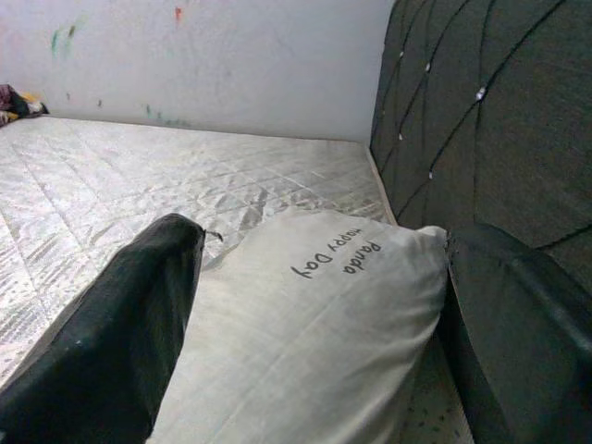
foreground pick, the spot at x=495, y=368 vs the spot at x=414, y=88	The spot at x=495, y=368
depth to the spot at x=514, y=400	7.5 cm
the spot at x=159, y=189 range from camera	97.4 cm
